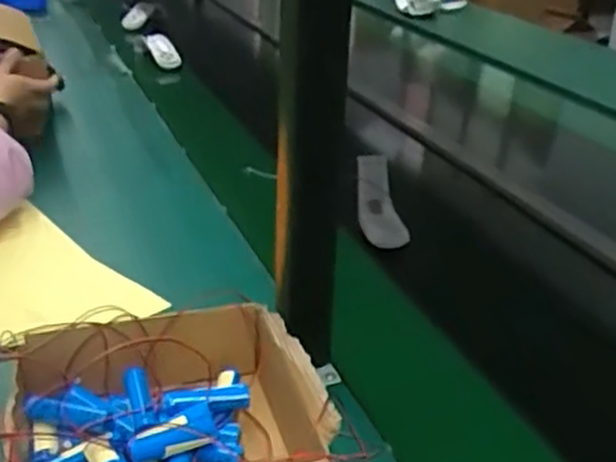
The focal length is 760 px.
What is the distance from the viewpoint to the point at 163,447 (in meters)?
0.540

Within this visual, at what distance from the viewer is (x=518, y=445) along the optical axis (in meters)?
0.883

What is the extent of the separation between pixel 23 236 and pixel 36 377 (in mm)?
336

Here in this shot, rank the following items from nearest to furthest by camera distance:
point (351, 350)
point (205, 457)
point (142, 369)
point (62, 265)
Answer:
point (205, 457) → point (142, 369) → point (62, 265) → point (351, 350)

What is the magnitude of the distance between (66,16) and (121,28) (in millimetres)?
138

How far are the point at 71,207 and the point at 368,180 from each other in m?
0.496

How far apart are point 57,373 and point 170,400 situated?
0.299 ft

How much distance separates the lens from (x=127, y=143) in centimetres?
132.4

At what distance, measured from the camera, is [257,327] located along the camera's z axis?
2.108ft

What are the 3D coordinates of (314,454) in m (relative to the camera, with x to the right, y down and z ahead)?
(0.004, 0.147, 0.491)

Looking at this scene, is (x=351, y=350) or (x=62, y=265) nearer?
(x=62, y=265)

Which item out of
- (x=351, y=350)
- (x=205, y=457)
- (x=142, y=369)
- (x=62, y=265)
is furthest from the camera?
(x=351, y=350)

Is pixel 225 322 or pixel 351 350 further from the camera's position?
pixel 351 350

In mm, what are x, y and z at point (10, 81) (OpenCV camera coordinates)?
(-415, -207, 1070)

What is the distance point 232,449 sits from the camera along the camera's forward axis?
577 mm

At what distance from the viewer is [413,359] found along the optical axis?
35.67 inches

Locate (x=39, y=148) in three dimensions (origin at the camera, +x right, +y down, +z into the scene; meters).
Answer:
(-0.410, -0.124, 1.162)

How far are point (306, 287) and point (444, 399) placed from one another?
26.0cm

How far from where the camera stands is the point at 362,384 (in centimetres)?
92.5

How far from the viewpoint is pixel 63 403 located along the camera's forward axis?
58.0 centimetres

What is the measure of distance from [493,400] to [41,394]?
1.728 feet

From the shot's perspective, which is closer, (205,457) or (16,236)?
(205,457)

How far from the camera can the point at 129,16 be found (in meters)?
1.932
